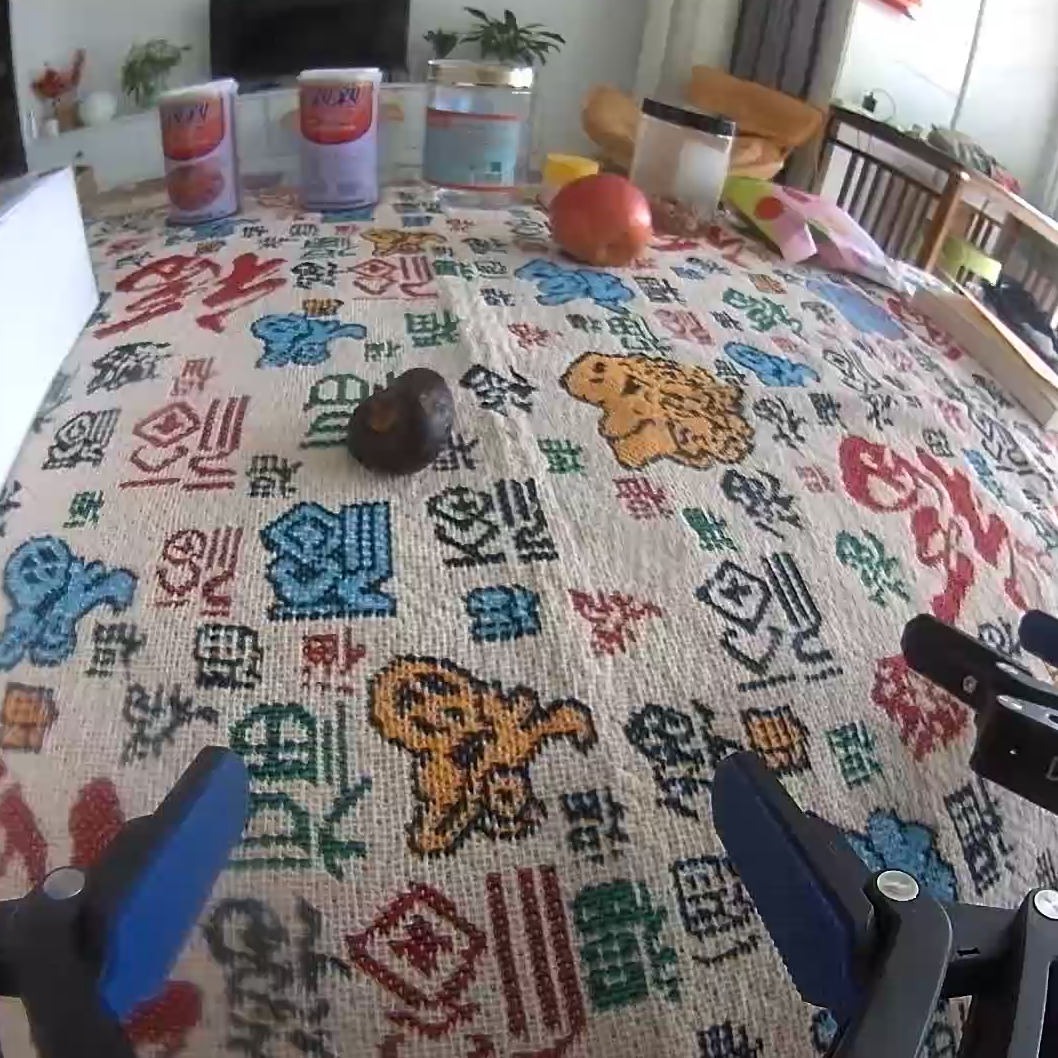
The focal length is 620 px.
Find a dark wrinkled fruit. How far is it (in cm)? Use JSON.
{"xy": [403, 425], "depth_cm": 21.0}
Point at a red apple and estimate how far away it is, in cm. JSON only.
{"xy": [597, 213], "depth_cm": 33.6}
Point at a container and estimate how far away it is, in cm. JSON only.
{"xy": [336, 100], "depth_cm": 34.1}
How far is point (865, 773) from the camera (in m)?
0.161
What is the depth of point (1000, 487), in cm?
27.5
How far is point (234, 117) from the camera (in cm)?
35.6
